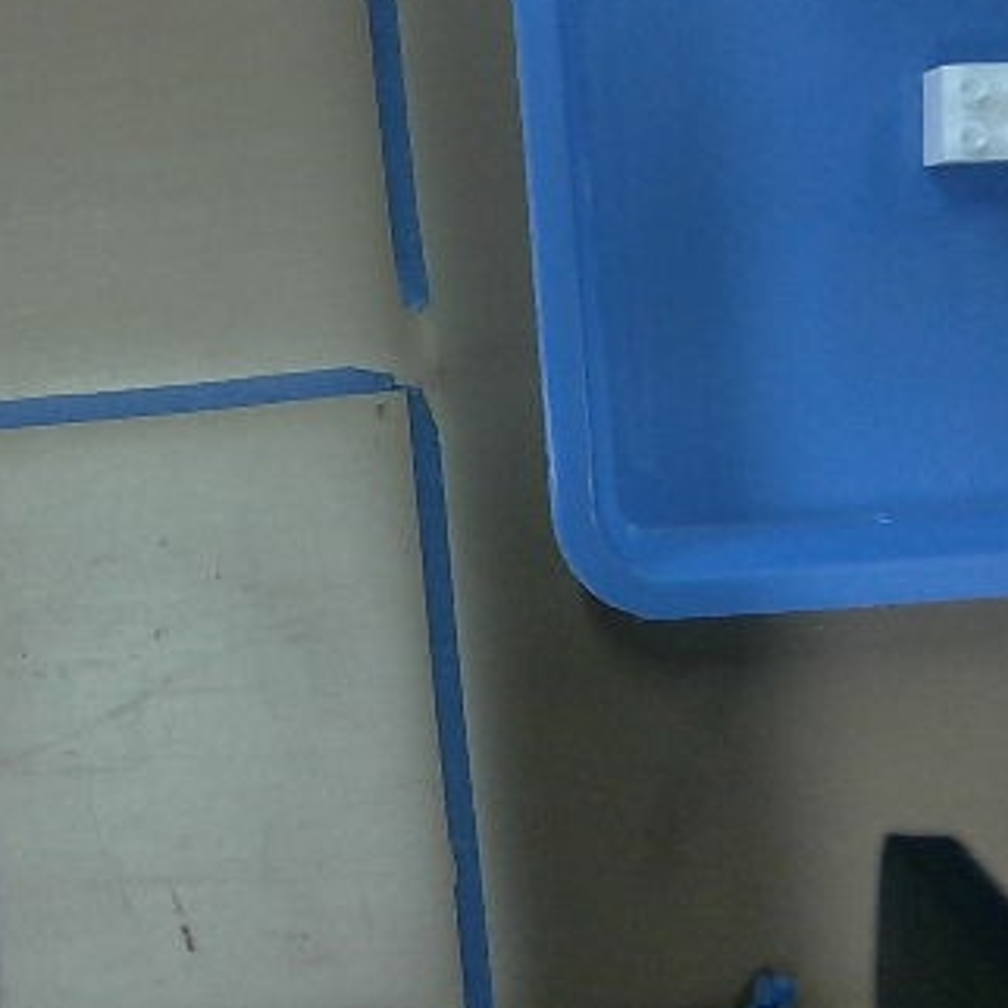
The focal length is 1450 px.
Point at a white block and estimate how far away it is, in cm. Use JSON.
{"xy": [981, 108], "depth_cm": 47.6}
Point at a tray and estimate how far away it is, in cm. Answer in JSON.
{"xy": [856, 377], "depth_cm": 50.2}
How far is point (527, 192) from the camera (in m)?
0.505
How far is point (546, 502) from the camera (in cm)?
50.9
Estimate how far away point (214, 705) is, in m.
0.518
